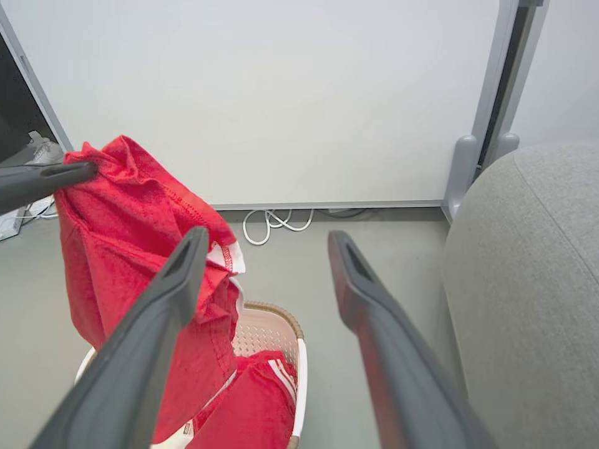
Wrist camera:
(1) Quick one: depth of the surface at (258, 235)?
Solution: approximately 83.1 centimetres
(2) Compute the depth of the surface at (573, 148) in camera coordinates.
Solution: approximately 37.1 centimetres
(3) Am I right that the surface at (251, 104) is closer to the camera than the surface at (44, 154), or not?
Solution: yes
